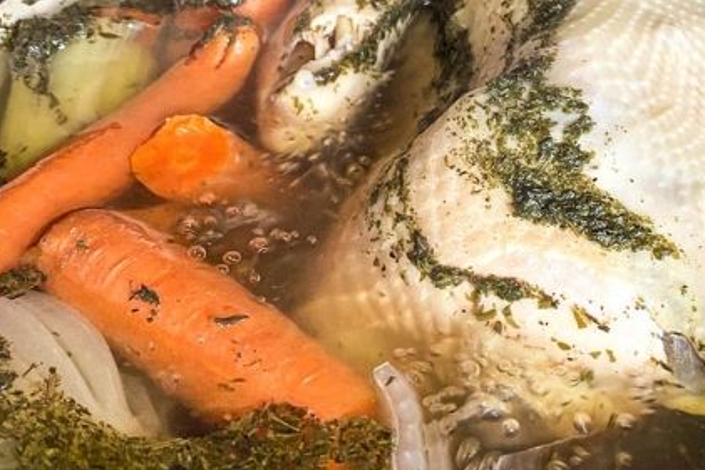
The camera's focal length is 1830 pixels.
How far is the spot at pixel (x=422, y=77) to the celery piece seen at (x=74, y=91)?
Around 8.6 cm.
Depth of the spot at pixel (x=566, y=84) from the viewer?
Around 38.6 cm.
Say how far the spot at pixel (x=566, y=84) is from the spot at pixel (x=319, y=437).
They're about 8.9 cm apart.
I need to know if the carrot seen at (x=191, y=321) is closer than 90 cm to the camera. (Y/N)
Y
If you stretched a string from the carrot seen at (x=191, y=321) straight to the spot at pixel (x=521, y=430), how long would it be?
It's about 7.8 cm.
